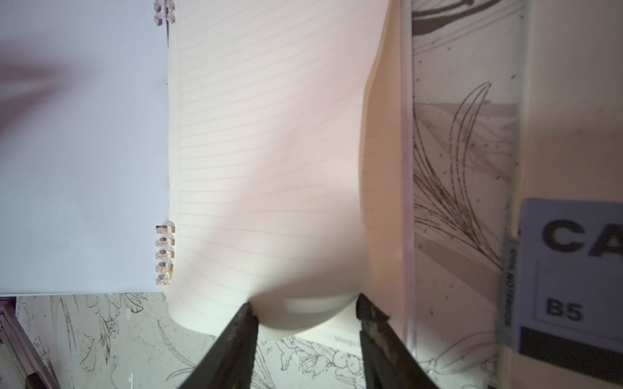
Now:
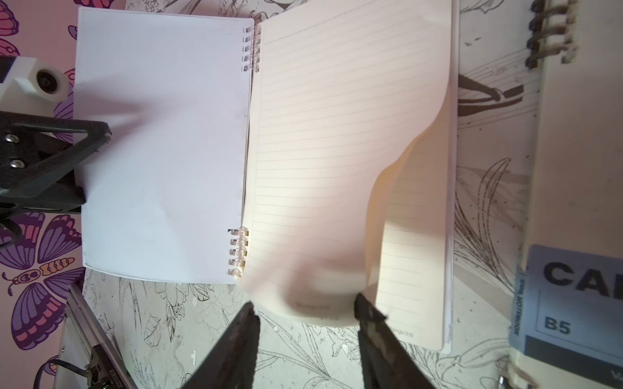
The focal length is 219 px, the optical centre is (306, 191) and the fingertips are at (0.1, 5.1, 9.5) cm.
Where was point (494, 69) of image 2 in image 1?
out of view
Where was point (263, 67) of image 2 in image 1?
[179, 16]
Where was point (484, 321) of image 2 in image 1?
[464, 311]
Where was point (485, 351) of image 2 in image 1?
[467, 350]
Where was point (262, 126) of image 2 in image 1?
[183, 92]
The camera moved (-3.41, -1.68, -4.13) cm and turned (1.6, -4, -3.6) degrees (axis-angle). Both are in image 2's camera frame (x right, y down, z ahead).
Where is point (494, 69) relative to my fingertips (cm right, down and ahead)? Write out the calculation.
Same point in image 1: out of view, so can't triangulate
Estimated depth: about 13.4 cm
Right of the camera: about 11.6 cm
Down from the camera: about -7.0 cm
Offset = (right, down, depth) - fingertips = (11.6, -7.0, 13.4) - (0.1, 5.1, 9.5) = (11.5, -12.1, 3.9) cm
Between the fingers? no
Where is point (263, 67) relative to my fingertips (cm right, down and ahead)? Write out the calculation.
Same point in image 1: (179, 16)
Lens distortion: small
With the camera's turn undone = (179, 16) rotated by (-1.6, 4, 3.6) degrees = (211, 25)
Disparity in x = 211 - 263 = -52 px
Pixels from centre = 211 - 306 = -95 px
Depth = (focal length * move right - pixels from centre * move ahead) / disparity = (219 * (-3.41) - (-95) * (-4.13)) / (-52) = (-746.79 - 392.35) / (-52) = -1139.14 / (-52) = 21.9 cm
Right of the camera: about -4.2 cm
Down from the camera: about -11.5 cm
Offset = (right, down, depth) - fingertips = (-4.2, -11.5, 21.9) - (0.1, 5.1, 9.5) = (-4.3, -16.6, 12.4) cm
Between the fingers? no
